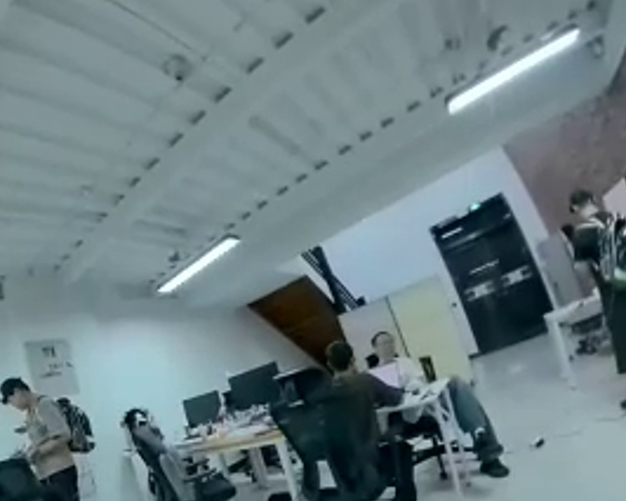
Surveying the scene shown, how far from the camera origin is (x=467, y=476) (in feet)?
7.538

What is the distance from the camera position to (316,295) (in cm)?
614.6

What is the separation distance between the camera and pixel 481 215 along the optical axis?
27.944 ft

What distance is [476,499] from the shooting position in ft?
6.372

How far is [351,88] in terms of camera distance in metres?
2.850

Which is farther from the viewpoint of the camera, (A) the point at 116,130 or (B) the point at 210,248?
(B) the point at 210,248

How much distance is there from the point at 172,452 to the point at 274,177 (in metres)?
2.640

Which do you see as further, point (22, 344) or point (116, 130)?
point (22, 344)

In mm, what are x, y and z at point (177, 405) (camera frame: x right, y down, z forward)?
(-1544, 1843, 3776)

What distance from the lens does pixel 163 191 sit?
259.8 cm

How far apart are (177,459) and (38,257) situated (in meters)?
2.358

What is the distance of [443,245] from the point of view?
28.718 feet

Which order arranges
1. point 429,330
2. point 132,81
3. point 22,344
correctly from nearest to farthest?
point 132,81, point 22,344, point 429,330

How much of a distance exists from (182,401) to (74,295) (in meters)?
1.852

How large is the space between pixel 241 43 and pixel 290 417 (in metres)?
2.127

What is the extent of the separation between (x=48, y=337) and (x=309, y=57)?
10.594 feet

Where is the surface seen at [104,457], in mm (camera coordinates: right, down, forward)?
(-1913, 1978, 2627)

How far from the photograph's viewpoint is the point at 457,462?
2.537 meters

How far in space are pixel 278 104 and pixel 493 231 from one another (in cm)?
712.3

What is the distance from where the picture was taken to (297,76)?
221.6 centimetres

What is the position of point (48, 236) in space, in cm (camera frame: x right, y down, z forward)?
(-224.8, -23.9, 258.7)

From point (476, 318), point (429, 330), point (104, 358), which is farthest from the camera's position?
point (476, 318)

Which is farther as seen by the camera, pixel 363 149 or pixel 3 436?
pixel 363 149
